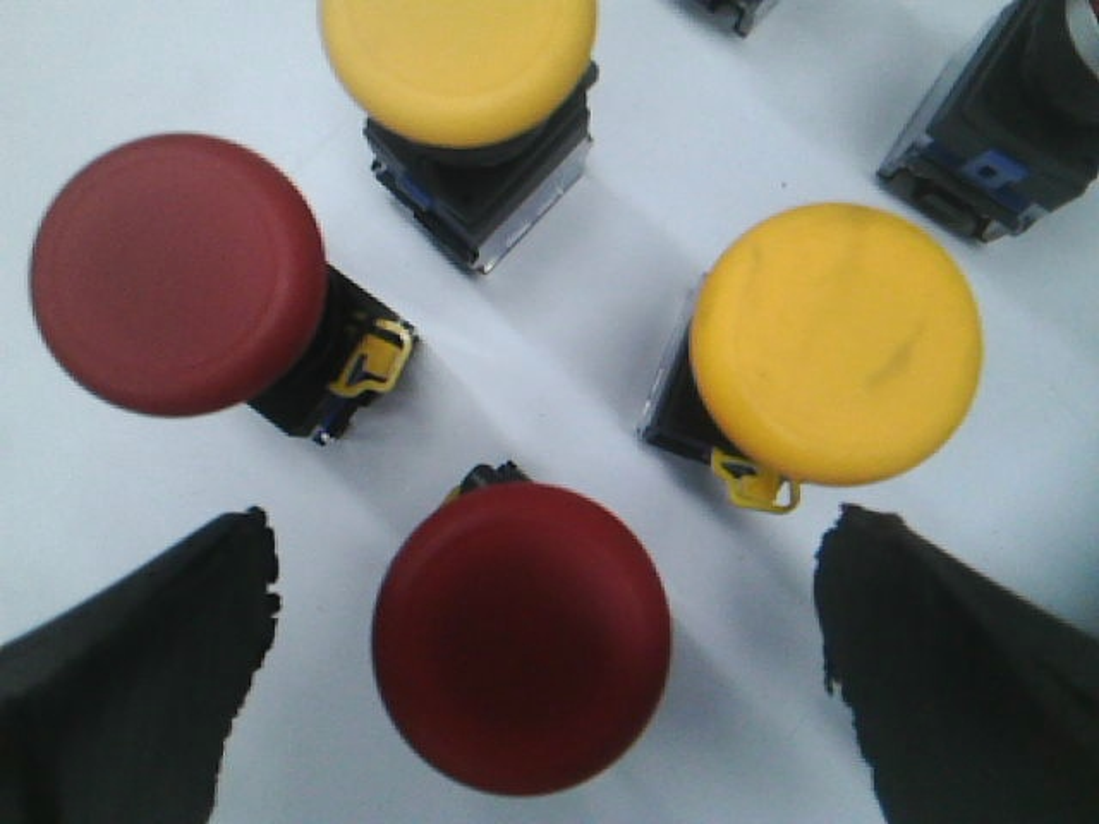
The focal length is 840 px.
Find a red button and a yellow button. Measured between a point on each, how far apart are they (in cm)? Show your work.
Red button: at (181, 282), depth ~ 11.1 cm
Yellow button: at (837, 321), depth ~ 11.1 cm
Difference across the image ~ 8.6 cm
Depth difference = 11.1 - 11.1 = 0.0 cm
Distance = sqrt(difference across the image**2 + depth difference**2) = sqrt(8.6**2 + 0.0**2) = 8.6 cm
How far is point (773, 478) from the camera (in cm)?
14.8
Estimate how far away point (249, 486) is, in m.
0.18
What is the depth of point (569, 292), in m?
0.19
